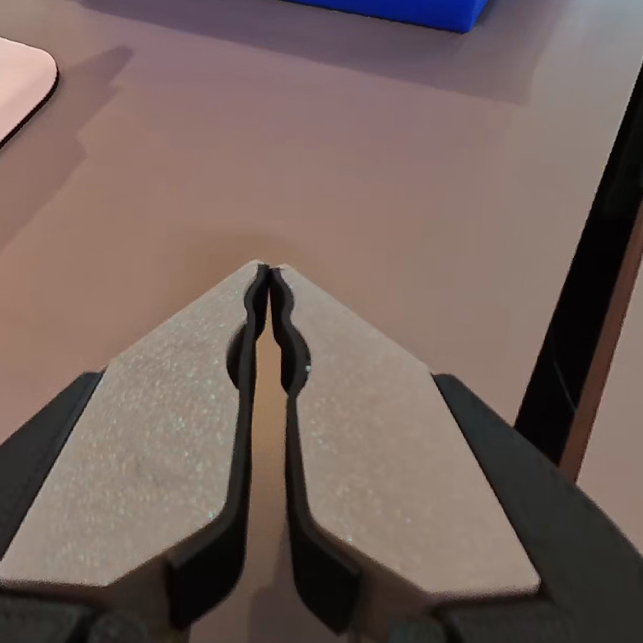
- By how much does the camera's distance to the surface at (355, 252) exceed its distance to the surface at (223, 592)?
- Roughly 0.146 meters
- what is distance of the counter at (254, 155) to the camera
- Roughly 0.252 meters
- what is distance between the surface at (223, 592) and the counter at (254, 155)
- Roughly 0.209 meters
